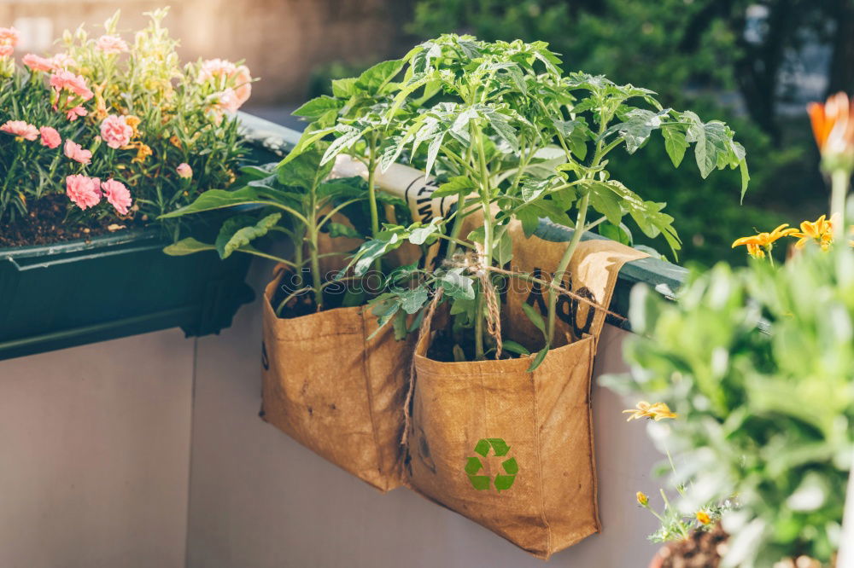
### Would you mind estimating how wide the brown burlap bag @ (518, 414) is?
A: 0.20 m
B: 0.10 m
A

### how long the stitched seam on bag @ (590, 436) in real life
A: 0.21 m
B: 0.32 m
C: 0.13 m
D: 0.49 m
A

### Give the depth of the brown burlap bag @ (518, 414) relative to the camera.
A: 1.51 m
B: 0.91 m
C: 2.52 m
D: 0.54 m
A

